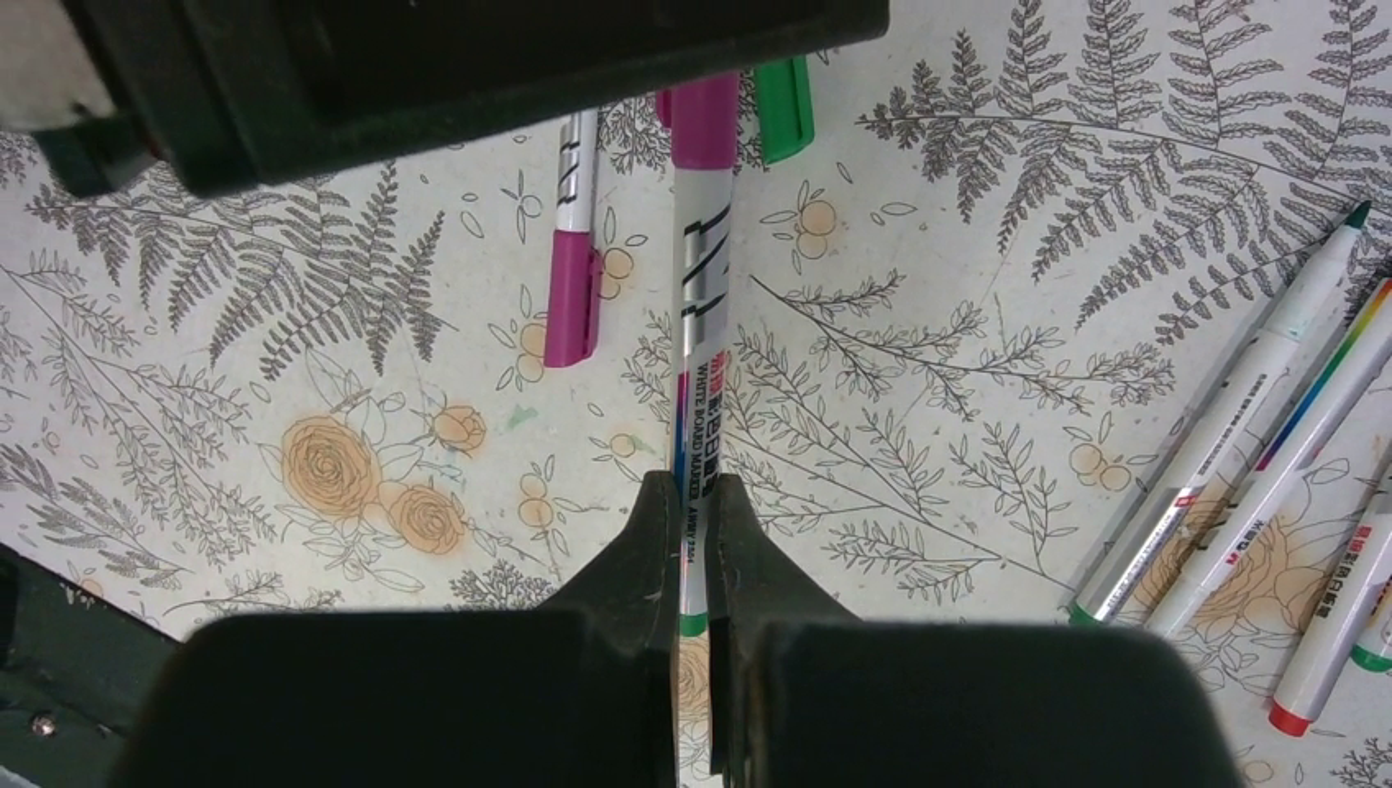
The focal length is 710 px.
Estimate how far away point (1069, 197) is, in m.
0.188
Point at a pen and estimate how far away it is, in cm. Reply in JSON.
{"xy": [1263, 360], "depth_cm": 18.3}
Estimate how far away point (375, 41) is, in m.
0.060
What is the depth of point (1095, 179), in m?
0.186
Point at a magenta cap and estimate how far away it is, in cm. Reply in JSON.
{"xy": [576, 263], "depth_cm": 20.8}
